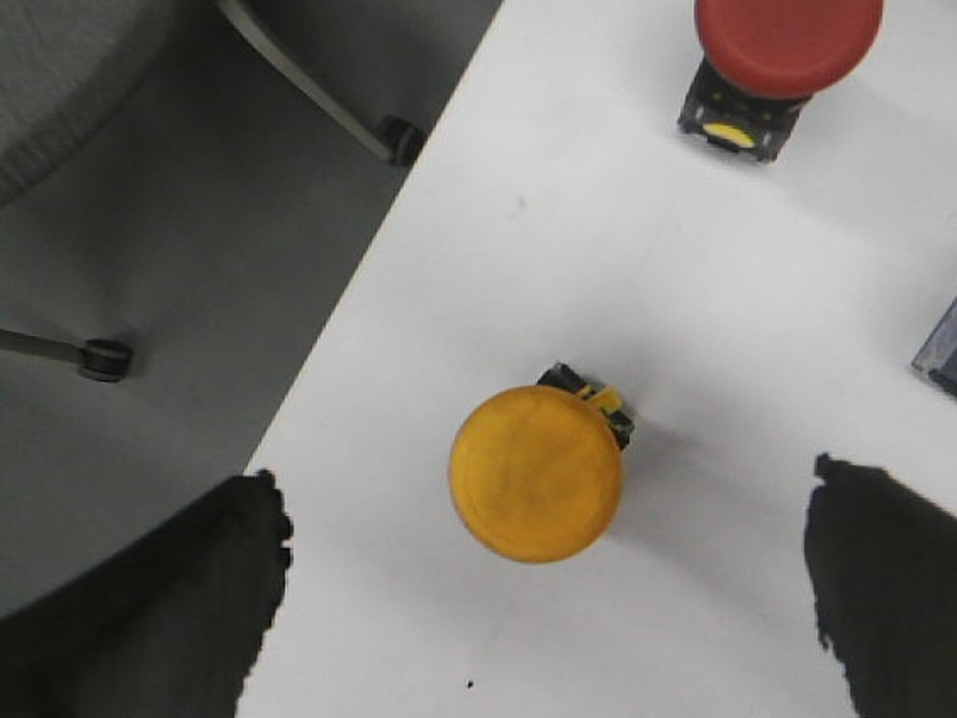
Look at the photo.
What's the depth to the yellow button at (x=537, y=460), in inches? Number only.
7
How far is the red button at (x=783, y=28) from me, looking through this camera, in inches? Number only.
7
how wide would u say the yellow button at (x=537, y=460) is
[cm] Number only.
4
